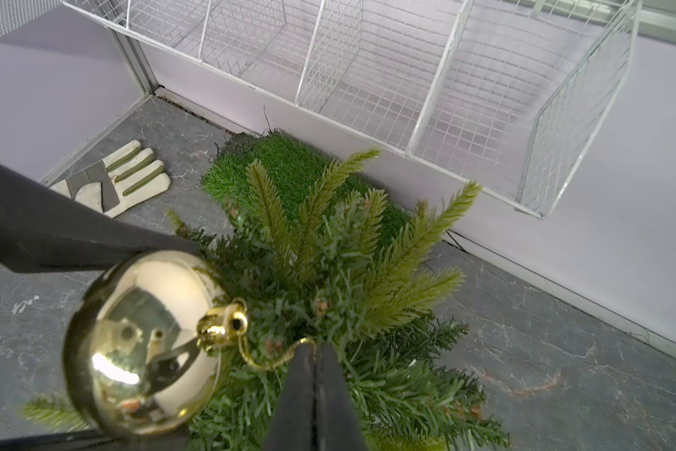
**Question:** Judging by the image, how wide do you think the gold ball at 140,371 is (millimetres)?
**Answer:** 38

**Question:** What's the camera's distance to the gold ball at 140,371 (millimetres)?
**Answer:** 93

